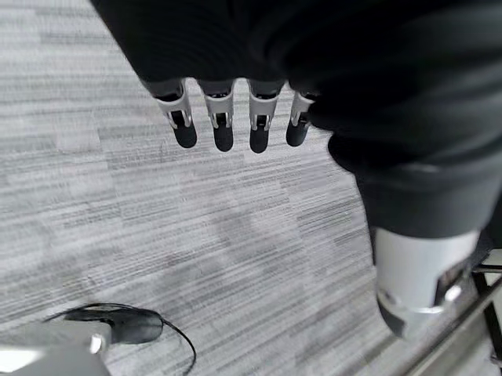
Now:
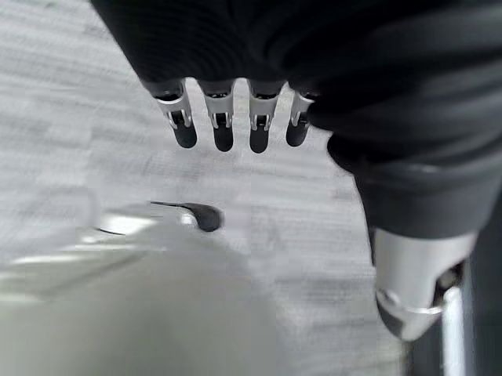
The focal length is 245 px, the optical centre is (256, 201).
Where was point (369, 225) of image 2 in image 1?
on the gripper
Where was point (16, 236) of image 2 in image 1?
[71, 262]
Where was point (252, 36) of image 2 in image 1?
on the gripper
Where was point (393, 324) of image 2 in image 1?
on the gripper
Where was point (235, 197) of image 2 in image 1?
[246, 168]
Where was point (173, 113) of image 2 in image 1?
on the gripper
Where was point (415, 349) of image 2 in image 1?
hidden
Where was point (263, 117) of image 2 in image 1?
on the gripper
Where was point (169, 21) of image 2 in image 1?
on the gripper
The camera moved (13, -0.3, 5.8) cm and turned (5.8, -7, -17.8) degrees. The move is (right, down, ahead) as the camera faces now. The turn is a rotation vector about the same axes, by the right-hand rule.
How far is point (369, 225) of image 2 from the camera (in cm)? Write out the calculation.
In image 1: it moves with the camera, so can't triangulate
Depth by eye ~ 7.4 cm
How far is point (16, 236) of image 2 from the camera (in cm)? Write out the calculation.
In image 1: (71, 262)
Lens distortion: small
With the camera's turn undone = (71, 262) rotated by (-5.8, 7, 17.8) degrees = (99, 230)
Parallax in x = 99 - 16 = 83 px
Pixels from centre = 99 - 256 = -157 px
Depth = (focal length * move right - pixels from centre * move ahead) / parallax = (245 * 13 - (-157) * 5.8) / 83 = (3185 - (-910.6)) / 83 = 4095.6 / 83 = 49.3 cm
